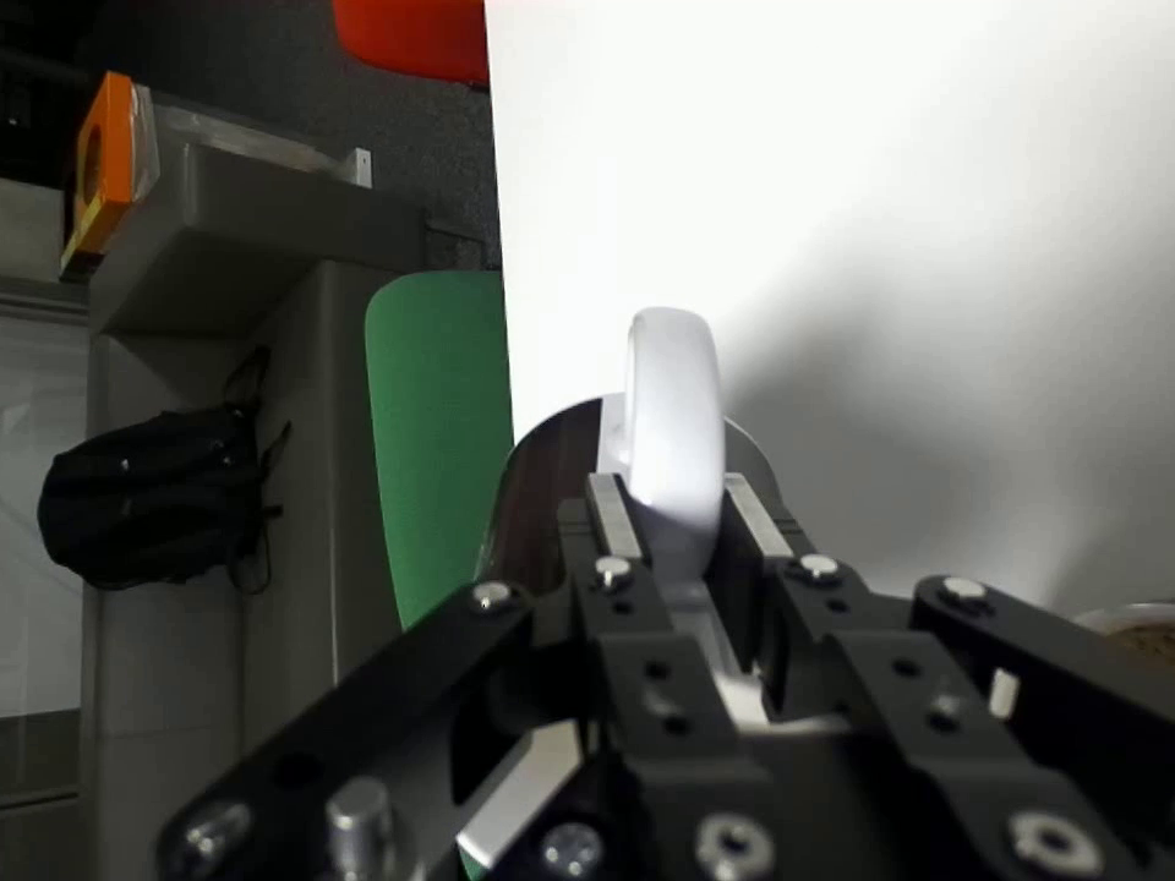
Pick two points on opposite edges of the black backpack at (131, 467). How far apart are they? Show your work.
True size ≈ 47.0 cm
Edge pixels: (51, 466), (269, 470)
Size in the image = √((269 − 51)² + (470 − 466)²) = 218 px
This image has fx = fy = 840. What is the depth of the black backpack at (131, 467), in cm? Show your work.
Distance = focal length × true size / size in the image = 840 × 47.0 / 218 = 181.1 cm
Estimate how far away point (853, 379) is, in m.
0.363
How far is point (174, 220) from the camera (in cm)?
148.4
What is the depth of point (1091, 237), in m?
0.295
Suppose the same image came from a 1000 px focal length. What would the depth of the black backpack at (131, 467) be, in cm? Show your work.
Distance = focal length × true size / size in the image = 1000 × 47.0 / 218 = 215.6 cm
